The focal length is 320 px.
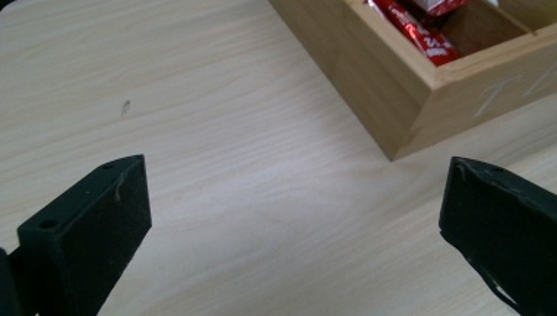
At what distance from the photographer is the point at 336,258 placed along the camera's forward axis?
195mm

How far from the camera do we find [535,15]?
0.794 feet

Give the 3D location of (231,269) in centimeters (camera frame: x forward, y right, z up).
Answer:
(19.2, -2.8, -6.8)

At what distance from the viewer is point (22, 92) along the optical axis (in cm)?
27.1

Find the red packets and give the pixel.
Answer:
(414, 27)

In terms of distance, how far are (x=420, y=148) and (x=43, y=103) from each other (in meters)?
0.309

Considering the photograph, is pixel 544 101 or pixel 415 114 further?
pixel 544 101

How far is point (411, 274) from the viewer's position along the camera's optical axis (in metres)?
0.190

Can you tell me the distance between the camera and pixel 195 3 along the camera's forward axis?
334 mm

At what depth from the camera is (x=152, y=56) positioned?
292mm

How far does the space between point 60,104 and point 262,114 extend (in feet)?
0.575

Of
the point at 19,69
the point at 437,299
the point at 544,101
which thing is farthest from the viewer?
the point at 19,69

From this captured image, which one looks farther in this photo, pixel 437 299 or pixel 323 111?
pixel 323 111

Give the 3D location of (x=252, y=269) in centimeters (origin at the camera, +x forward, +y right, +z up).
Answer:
(19.2, -1.6, -6.7)

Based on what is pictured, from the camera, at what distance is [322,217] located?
208 mm

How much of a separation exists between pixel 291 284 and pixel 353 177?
0.083m

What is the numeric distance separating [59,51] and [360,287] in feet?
1.106

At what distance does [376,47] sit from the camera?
195 millimetres
